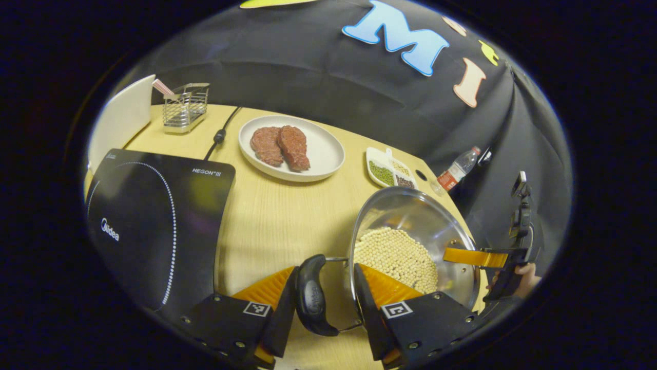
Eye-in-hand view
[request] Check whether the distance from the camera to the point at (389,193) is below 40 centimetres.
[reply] Yes
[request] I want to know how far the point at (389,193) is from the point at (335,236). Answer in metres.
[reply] The distance is about 0.102 metres.
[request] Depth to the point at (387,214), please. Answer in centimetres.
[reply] That's 24.1 centimetres.
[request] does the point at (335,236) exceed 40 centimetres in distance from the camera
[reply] No
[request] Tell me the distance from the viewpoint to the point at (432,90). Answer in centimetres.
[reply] Maybe 43.1 centimetres.
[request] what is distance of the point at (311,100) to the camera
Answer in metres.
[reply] Maybe 0.441 metres.
